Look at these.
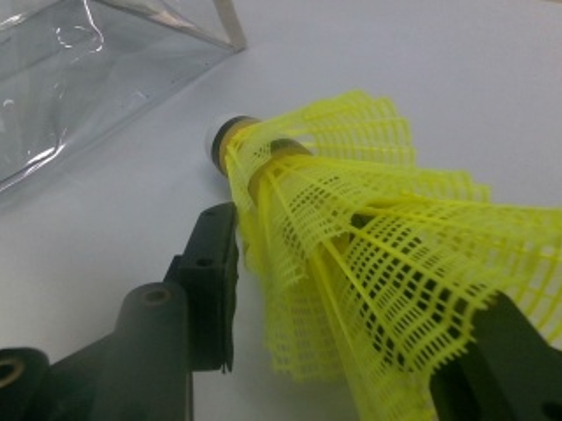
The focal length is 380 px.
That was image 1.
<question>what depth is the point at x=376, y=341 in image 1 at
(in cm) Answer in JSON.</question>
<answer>{"answer_cm": 7.2}</answer>
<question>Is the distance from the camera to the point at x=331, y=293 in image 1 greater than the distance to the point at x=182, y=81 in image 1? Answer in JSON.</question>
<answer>{"answer": false}</answer>
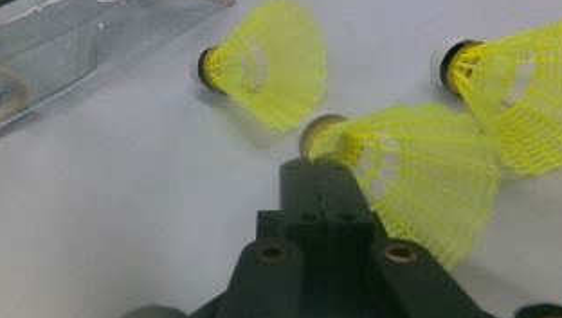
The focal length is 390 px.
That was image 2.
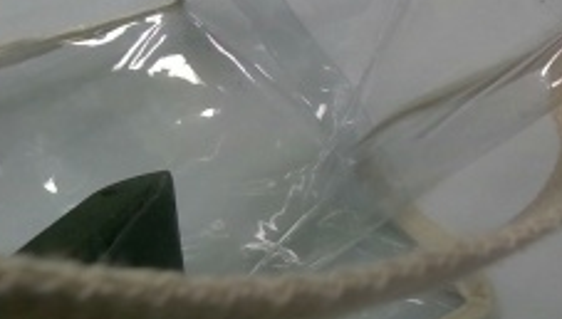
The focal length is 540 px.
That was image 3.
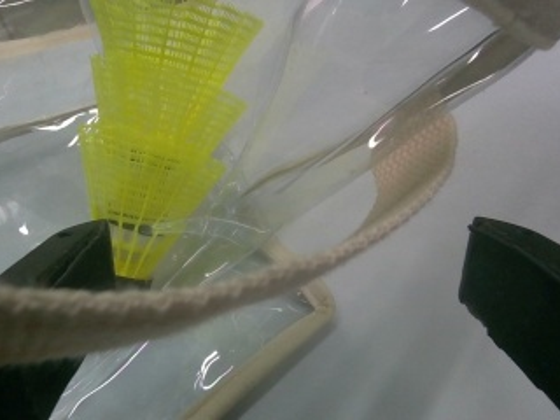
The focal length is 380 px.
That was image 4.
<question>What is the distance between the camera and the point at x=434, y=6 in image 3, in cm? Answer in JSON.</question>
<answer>{"answer_cm": 30.1}</answer>
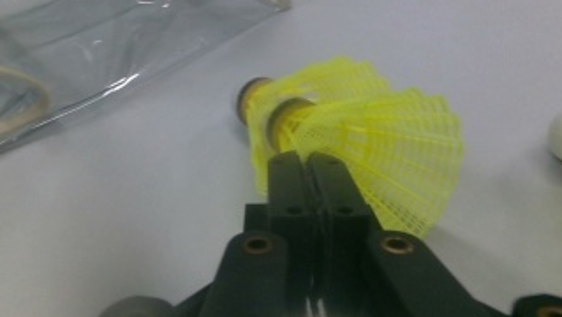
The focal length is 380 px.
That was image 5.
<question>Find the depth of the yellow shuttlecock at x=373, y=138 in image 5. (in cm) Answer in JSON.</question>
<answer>{"answer_cm": 13.7}</answer>
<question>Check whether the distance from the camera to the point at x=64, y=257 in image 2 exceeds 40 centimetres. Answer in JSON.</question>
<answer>{"answer": false}</answer>
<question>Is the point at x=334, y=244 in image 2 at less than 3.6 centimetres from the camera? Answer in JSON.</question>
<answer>{"answer": false}</answer>
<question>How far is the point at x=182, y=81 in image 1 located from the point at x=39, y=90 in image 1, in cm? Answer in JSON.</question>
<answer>{"answer_cm": 9.1}</answer>
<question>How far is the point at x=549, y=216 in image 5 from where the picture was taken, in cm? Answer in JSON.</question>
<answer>{"answer_cm": 14.8}</answer>
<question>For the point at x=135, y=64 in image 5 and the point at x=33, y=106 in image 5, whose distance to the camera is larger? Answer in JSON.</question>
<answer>{"answer": "point at x=135, y=64 in image 5"}</answer>
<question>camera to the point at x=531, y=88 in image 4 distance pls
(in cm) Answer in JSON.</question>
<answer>{"answer_cm": 35.0}</answer>
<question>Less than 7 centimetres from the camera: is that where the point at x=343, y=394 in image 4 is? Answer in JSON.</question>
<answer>{"answer": false}</answer>
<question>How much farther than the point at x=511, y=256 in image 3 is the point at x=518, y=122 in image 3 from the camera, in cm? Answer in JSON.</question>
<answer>{"answer_cm": 4.7}</answer>
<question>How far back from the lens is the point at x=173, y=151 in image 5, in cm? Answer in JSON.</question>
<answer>{"answer_cm": 19.8}</answer>
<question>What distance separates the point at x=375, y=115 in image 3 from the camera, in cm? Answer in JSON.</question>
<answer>{"answer_cm": 24.0}</answer>
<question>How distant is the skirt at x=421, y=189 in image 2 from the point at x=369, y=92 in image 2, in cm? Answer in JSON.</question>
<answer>{"answer_cm": 8.6}</answer>
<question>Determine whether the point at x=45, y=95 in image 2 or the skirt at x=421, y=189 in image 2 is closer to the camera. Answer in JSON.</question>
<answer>{"answer": "skirt at x=421, y=189 in image 2"}</answer>
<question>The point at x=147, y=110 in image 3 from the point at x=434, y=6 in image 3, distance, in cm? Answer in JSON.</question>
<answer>{"answer_cm": 16.9}</answer>
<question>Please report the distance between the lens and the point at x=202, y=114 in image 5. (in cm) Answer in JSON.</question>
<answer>{"answer_cm": 21.6}</answer>
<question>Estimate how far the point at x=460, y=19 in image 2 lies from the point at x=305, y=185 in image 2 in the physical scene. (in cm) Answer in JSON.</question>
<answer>{"answer_cm": 22.1}</answer>
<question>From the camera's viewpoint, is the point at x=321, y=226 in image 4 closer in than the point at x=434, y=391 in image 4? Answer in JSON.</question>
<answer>{"answer": false}</answer>
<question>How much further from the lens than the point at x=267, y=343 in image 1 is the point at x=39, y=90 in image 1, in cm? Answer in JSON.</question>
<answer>{"answer_cm": 11.1}</answer>
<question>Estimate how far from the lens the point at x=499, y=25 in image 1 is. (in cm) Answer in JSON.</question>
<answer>{"answer_cm": 23.6}</answer>
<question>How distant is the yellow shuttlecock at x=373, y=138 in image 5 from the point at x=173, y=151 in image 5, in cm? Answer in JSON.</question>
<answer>{"answer_cm": 10.8}</answer>
